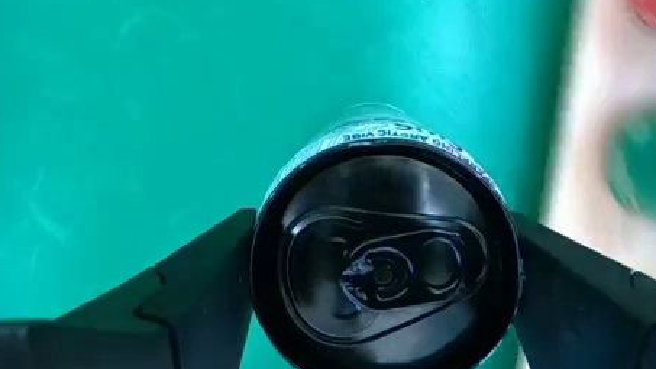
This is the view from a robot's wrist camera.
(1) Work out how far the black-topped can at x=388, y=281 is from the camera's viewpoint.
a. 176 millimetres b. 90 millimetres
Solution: b
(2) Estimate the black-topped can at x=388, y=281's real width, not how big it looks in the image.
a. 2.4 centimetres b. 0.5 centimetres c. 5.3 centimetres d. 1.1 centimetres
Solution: c
